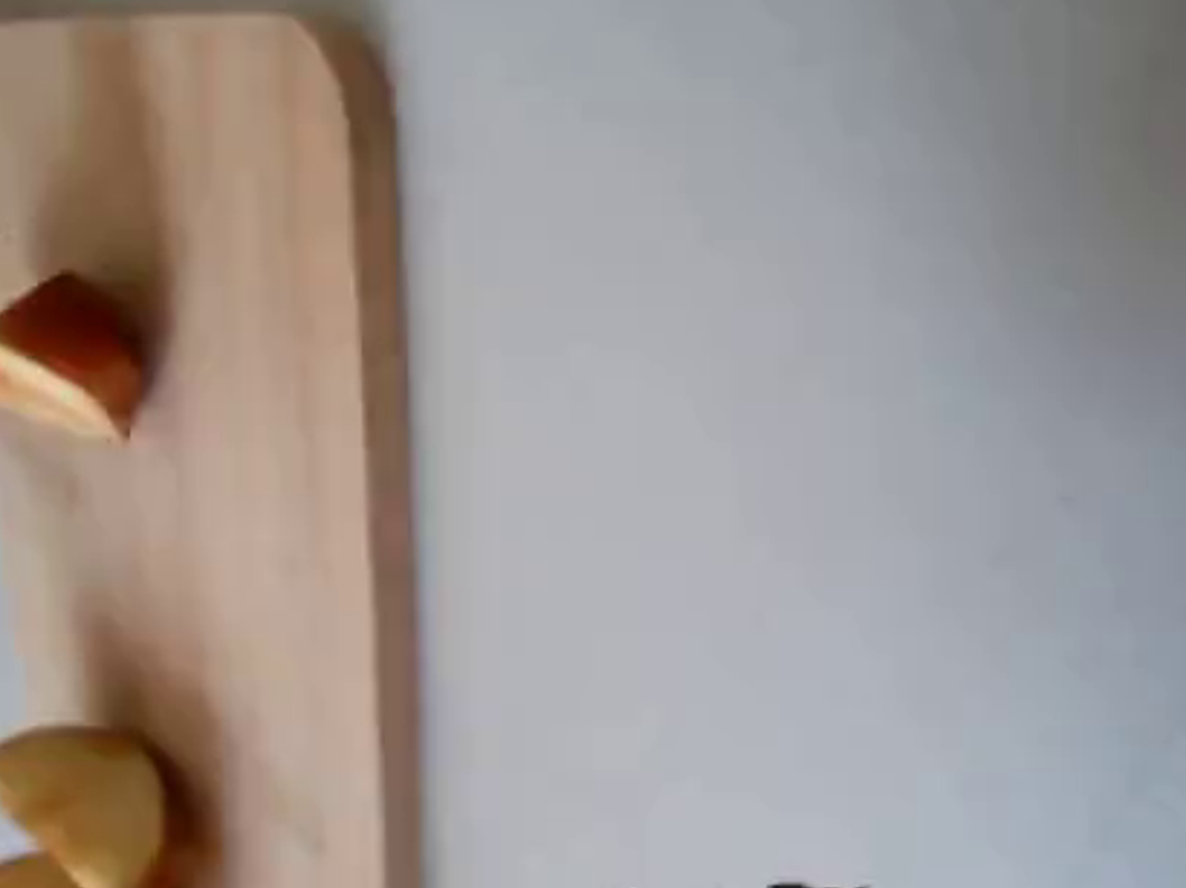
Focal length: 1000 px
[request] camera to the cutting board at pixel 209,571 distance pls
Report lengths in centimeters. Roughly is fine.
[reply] Around 22 centimeters.
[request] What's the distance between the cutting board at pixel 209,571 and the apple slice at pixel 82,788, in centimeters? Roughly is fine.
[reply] My estimate is 7 centimeters.
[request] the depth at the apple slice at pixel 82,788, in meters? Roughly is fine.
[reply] That's 0.25 meters.
